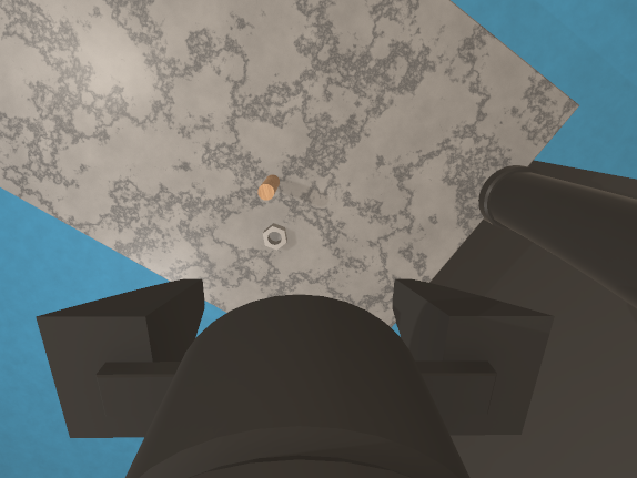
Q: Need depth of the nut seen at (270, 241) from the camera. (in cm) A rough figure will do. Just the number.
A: 52
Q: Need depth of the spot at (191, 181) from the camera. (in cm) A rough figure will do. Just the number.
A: 50
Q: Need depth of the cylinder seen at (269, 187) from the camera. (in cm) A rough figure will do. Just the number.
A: 43
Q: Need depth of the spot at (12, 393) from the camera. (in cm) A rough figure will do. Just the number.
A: 155
